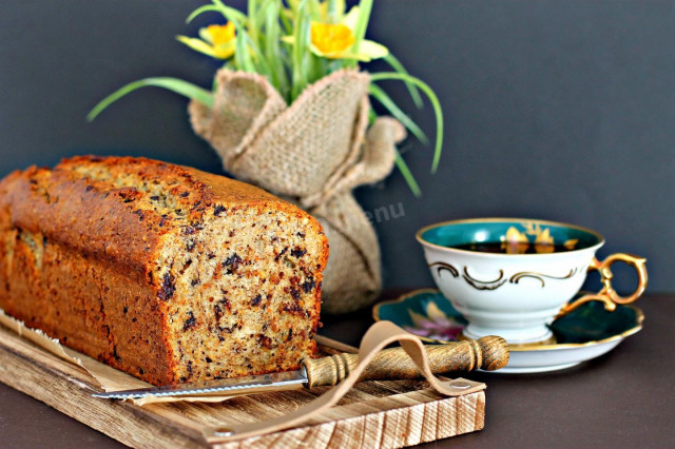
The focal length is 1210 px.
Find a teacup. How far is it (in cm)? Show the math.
Location: (518, 273)
Opposite edges: (429, 267), (644, 281)
Size in pixels = sqrt((644 - 429)**2 + (281 - 267)**2) = 215 px
True size ~ 11.6 cm
Distance from the camera = focal length * true size / size in pixels = 1210 * 11.6 / 215 = 65.3 cm
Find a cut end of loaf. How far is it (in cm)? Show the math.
Location: (242, 292)
Opposite edges: (191, 381), (286, 212)
Size in pixels = sqrt((286 - 191)**2 + (381 - 212)**2) = 194 px
True size ~ 9.4 cm
Distance from the camera = focal length * true size / size in pixels = 1210 * 9.4 / 194 = 58.6 cm
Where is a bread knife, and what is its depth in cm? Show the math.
Location: (343, 367)
Opposite edges: (93, 395), (507, 351)
Size in pixels = sqrt((507 - 93)**2 + (395 - 351)**2) = 416 px
True size ~ 19.6 cm
Distance from the camera = focal length * true size / size in pixels = 1210 * 19.6 / 416 = 57.0 cm
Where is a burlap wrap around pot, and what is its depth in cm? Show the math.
Location: (309, 163)
Opposite edges: (246, 73), (381, 281)
Size in pixels = sqrt((381 - 246)**2 + (281 - 73)**2) = 248 px
True size ~ 14.3 cm
Distance from the camera = focal length * true size / size in pixels = 1210 * 14.3 / 248 = 69.8 cm
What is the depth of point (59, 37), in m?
0.796
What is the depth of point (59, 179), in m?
0.662
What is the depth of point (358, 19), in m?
0.698
